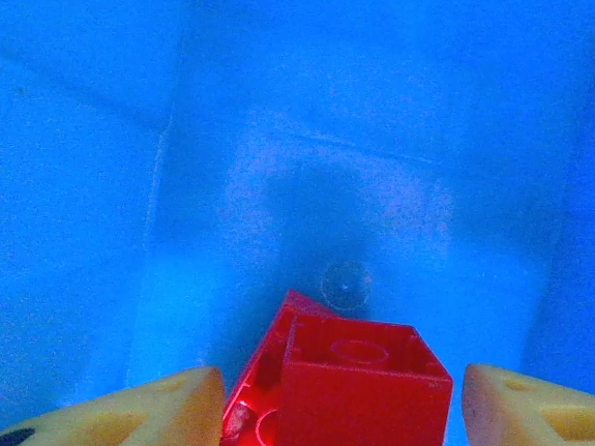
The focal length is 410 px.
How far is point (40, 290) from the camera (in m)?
0.087
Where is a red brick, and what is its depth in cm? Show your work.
Location: (357, 406)
Edge pixels: (281, 397), (447, 417)
Size in the image = sqrt((447 - 281)**2 + (417 - 397)**2) = 167 px
Actual size ~ 3.1 cm
Depth = focal length * actual size / size in the image = 410 * 3.1 / 167 = 7.6 cm
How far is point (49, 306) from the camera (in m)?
0.090
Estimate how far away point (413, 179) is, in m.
0.126
